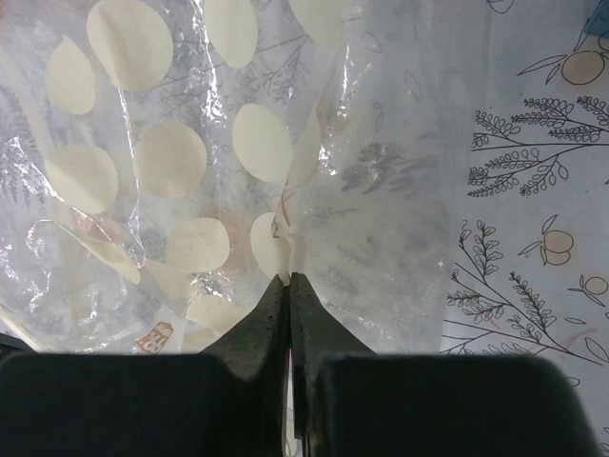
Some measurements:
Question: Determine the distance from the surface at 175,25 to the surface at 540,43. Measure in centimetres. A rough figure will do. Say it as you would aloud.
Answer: fifteen centimetres

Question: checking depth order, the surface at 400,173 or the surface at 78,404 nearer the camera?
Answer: the surface at 78,404

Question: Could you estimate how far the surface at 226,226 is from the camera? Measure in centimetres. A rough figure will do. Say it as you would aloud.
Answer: twenty centimetres

